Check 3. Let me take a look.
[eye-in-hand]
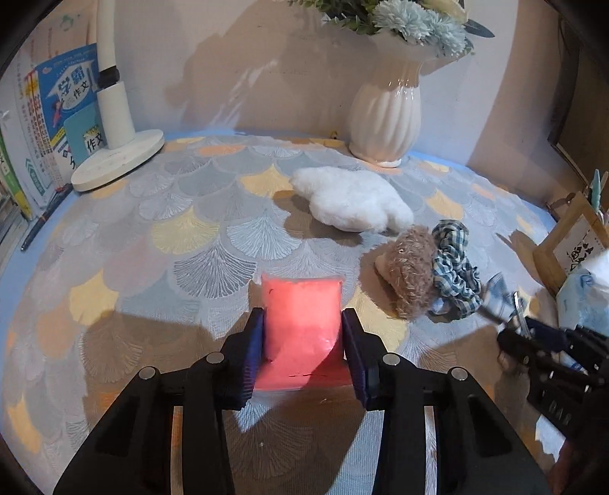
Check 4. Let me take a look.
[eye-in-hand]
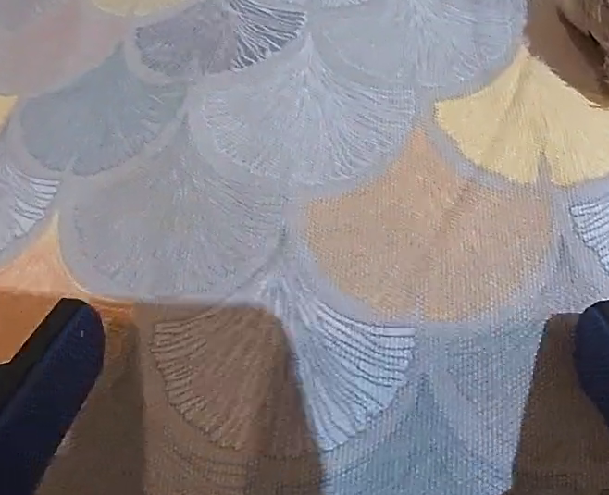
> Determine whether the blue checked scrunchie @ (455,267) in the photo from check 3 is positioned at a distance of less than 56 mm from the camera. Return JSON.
{"estimate": false}
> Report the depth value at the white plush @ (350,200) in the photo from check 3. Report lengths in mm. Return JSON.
{"estimate_mm": 150}
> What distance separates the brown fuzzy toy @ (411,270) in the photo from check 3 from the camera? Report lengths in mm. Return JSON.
{"estimate_mm": 122}
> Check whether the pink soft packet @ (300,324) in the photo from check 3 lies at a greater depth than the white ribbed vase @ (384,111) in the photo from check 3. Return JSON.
{"estimate": false}
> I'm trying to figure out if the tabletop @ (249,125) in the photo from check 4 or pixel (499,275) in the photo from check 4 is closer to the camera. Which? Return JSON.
{"estimate": "pixel (499,275) in the photo from check 4"}
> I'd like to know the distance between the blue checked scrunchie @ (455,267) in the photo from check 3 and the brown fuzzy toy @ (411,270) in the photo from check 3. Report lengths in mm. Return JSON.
{"estimate_mm": 35}
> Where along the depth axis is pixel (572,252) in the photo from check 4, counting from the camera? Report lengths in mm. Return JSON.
{"estimate_mm": 119}
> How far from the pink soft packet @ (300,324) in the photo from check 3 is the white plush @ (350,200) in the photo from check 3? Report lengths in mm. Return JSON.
{"estimate_mm": 89}
